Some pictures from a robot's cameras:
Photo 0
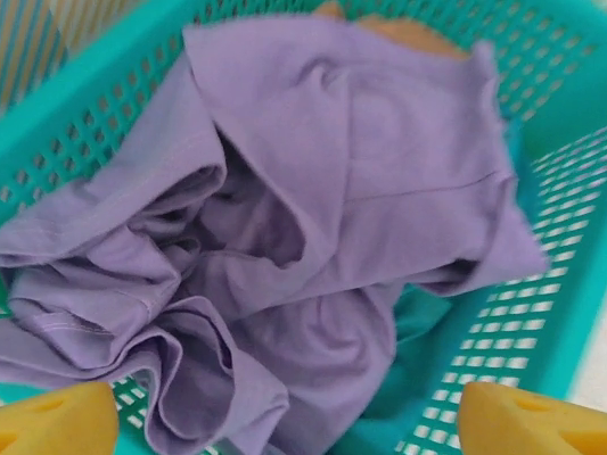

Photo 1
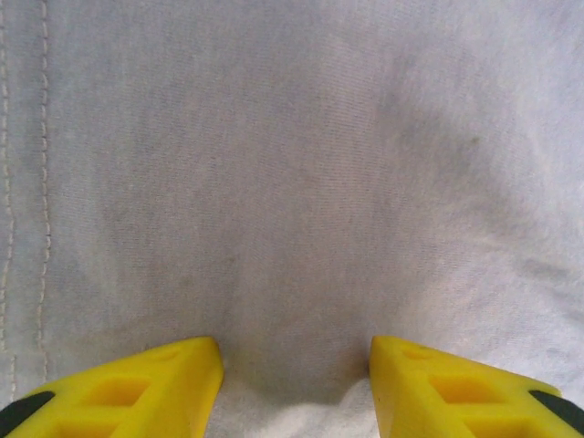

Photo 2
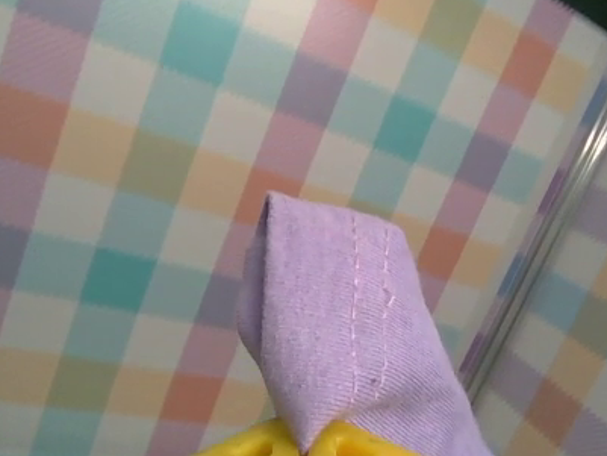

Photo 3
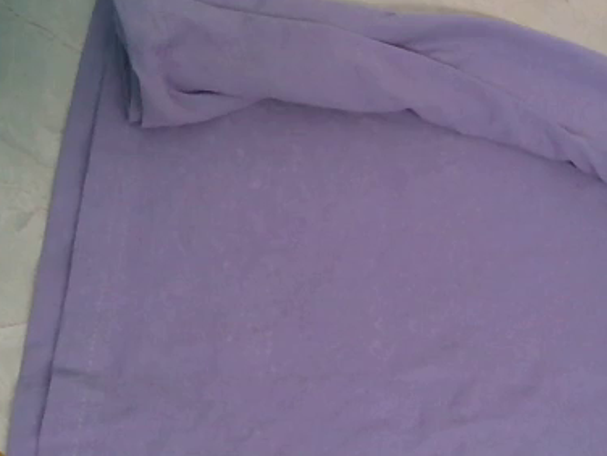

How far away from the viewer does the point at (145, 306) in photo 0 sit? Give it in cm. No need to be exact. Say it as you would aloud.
seventeen centimetres
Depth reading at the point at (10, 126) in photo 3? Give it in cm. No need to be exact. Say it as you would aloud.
thirty centimetres
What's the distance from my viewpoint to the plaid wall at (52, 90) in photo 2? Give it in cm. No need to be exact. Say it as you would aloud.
seventy-four centimetres
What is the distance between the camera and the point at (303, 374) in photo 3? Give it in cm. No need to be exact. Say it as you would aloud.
thirty-one centimetres
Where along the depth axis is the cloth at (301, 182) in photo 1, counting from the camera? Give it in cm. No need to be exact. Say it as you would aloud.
eight centimetres
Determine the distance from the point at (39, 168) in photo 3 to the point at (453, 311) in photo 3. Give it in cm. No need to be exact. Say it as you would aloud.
twenty-two centimetres
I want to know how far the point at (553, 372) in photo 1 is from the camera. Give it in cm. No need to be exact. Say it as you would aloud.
eleven centimetres
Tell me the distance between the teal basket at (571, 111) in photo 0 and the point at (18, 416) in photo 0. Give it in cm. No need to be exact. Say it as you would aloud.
thirty-four centimetres
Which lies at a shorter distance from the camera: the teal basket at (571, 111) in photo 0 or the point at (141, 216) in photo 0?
the point at (141, 216) in photo 0
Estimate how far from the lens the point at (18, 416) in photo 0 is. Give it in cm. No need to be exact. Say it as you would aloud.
seven centimetres
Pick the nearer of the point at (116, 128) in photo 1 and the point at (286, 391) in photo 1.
the point at (116, 128) in photo 1
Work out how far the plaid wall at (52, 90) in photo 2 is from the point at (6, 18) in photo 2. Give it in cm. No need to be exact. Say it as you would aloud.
nine centimetres
